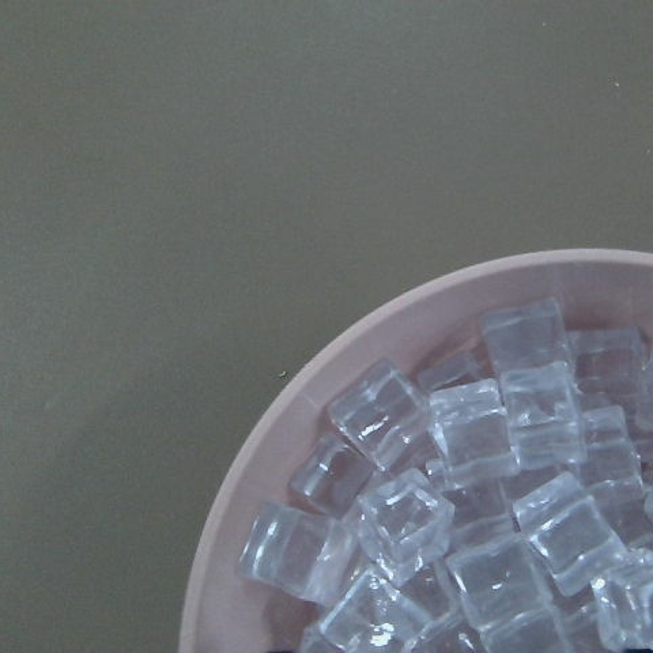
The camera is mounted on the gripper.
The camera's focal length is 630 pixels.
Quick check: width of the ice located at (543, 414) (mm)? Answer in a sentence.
To fit around the ice located at (543, 414), the fingers should spread 21mm.
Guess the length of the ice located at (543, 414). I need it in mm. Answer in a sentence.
At full length, the ice located at (543, 414) measures close to 29mm.
